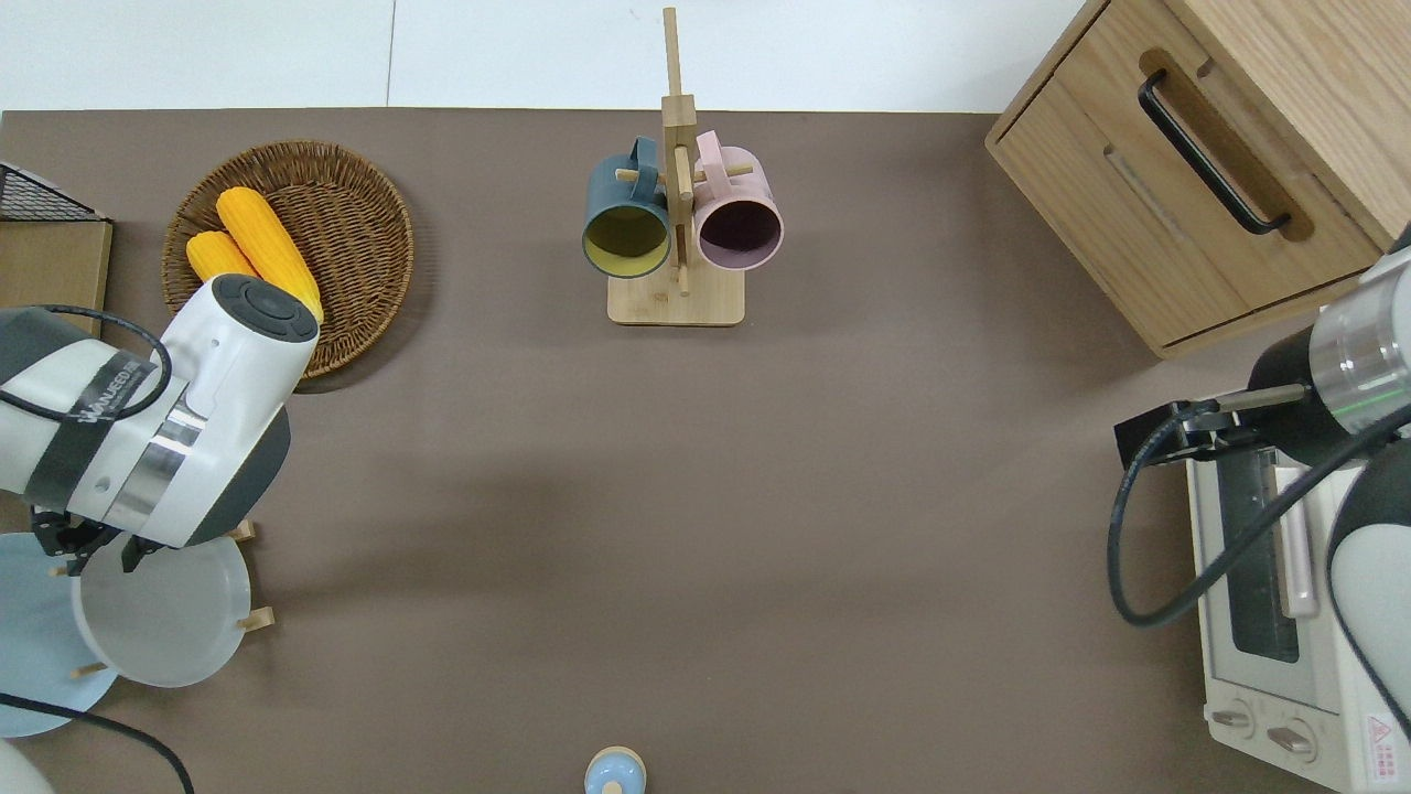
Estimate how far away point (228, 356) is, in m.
0.48
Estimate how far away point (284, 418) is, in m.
0.52
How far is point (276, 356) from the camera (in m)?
0.50
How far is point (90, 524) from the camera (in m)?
0.60
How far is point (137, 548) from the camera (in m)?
0.67
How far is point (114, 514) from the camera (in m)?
0.44
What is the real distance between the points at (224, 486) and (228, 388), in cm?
6.1
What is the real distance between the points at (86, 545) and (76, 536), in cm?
2.0
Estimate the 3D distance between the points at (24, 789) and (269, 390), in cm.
23.6
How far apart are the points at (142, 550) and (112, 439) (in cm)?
30.1
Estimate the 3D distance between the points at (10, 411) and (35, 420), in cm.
1.1
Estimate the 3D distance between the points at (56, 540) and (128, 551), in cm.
8.3
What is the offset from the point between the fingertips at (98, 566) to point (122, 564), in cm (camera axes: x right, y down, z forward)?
1.4, 0.0, 1.0
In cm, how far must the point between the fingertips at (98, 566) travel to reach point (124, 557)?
1.9
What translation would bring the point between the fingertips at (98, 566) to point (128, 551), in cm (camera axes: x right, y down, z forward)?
2.2, -1.2, 0.5
